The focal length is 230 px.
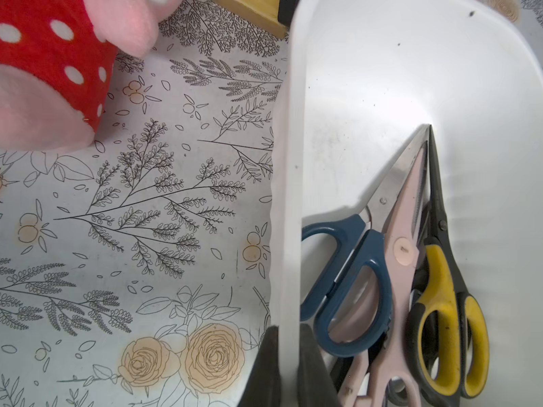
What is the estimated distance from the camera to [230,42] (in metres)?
0.187

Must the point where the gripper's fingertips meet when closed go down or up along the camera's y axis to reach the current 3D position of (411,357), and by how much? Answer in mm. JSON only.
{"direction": "down", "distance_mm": 25}

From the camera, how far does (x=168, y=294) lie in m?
0.150

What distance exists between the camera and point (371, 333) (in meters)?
0.113

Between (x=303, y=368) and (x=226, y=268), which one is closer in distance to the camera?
(x=303, y=368)

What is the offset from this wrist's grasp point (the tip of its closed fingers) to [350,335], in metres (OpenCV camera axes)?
(0.036, 0.014, 0.024)

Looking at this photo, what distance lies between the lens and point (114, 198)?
0.157 metres

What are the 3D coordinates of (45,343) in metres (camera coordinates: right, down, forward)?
(-0.129, 0.075, 0.139)

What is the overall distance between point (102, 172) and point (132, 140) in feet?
0.090

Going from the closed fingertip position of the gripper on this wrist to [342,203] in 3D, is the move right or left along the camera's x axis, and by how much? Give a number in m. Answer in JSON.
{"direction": "right", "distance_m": 0.040}

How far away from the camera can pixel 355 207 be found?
14.3 cm

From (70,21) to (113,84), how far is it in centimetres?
5.4

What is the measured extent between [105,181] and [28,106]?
62 millimetres

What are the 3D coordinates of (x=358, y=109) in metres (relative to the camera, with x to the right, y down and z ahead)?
(0.059, -0.059, 0.151)

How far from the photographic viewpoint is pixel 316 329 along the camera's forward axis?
11.3 centimetres

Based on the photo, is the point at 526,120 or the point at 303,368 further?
the point at 526,120

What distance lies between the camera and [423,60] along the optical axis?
132 mm

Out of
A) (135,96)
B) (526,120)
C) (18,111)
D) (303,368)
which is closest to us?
(303,368)

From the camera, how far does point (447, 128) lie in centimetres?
15.4

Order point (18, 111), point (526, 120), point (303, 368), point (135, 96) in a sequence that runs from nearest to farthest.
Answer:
point (303, 368)
point (18, 111)
point (526, 120)
point (135, 96)

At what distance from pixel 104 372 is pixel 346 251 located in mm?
156

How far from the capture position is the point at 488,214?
0.465 ft

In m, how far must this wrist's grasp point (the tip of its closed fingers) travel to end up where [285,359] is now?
0.028

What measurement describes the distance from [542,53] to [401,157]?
0.239m

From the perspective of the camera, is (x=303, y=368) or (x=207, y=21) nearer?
(x=303, y=368)

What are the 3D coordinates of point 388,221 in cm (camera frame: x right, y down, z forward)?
(7.5, 1.1, 14.2)

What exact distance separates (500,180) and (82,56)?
24.7 cm
